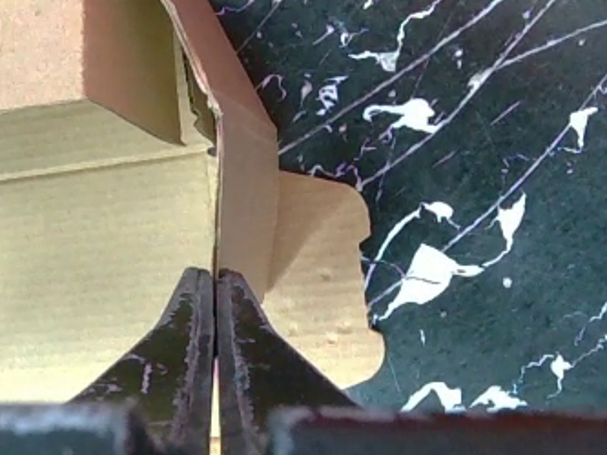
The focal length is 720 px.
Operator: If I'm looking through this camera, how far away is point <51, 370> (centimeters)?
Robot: That's 23.0 cm.
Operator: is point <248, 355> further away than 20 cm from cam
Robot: no
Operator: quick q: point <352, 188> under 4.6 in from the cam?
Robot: no
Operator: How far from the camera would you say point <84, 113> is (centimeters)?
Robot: The camera is 22.4 cm from point <84, 113>.
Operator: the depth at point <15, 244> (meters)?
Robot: I'd say 0.229 m.
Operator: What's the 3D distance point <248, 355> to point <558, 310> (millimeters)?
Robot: Looks like 144 mm.
